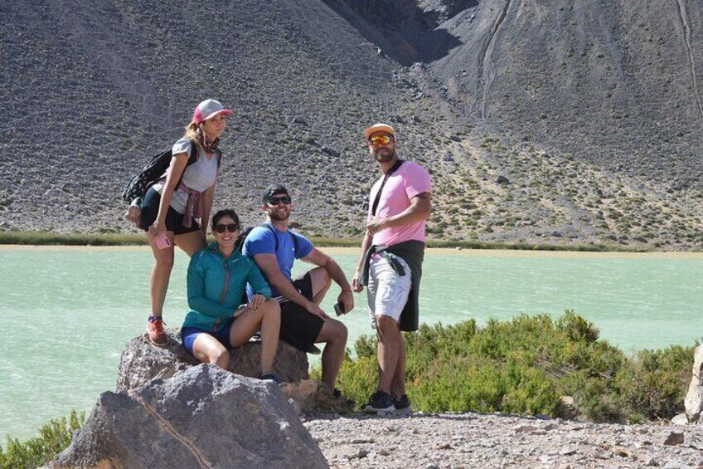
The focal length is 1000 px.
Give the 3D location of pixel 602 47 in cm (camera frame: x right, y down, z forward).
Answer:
(1742, -1296, 6950)

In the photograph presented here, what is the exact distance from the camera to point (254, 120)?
182ft

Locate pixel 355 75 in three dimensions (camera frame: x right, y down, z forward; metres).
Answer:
(0.24, -10.25, 64.75)

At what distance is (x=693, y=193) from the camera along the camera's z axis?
5528 centimetres

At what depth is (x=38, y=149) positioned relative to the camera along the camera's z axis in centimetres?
4741

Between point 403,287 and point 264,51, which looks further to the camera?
point 264,51

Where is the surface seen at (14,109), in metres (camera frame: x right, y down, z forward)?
(-16.78, -6.19, 49.81)

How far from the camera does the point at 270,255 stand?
22.7ft

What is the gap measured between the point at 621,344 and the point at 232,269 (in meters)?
9.37

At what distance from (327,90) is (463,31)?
21.4m

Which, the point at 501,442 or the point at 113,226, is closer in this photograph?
the point at 501,442

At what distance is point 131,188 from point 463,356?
476 centimetres

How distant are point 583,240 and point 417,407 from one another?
127 feet

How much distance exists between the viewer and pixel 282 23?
66500mm

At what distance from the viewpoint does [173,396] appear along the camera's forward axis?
4.03m

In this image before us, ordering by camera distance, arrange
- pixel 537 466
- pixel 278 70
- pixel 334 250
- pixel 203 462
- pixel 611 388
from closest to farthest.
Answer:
pixel 203 462, pixel 537 466, pixel 611 388, pixel 334 250, pixel 278 70

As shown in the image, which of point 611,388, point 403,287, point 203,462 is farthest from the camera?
point 611,388

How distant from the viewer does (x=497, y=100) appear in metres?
66.1

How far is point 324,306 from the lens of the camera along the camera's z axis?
62.0 ft

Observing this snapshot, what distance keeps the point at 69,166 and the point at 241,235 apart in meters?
41.8

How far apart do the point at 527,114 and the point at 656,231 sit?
17217mm

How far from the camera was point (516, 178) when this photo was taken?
5472 cm

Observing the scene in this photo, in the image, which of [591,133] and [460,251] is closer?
[460,251]
